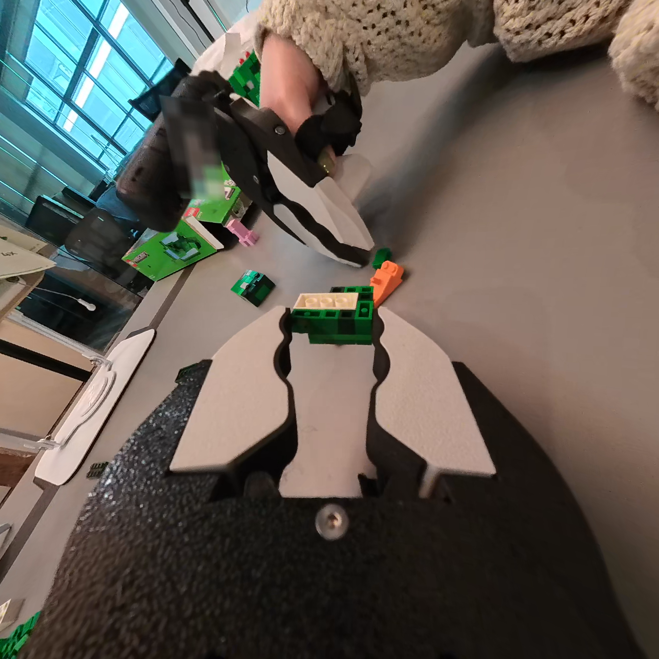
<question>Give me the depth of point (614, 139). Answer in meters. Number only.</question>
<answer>0.159</answer>
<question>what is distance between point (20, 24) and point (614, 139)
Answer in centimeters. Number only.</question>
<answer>615.7</answer>
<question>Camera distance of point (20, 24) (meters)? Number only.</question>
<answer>3.331</answer>
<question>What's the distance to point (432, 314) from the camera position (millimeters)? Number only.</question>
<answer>168</answer>
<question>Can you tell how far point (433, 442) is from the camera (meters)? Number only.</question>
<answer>0.068</answer>
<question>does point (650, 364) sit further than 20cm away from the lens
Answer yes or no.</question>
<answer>no</answer>
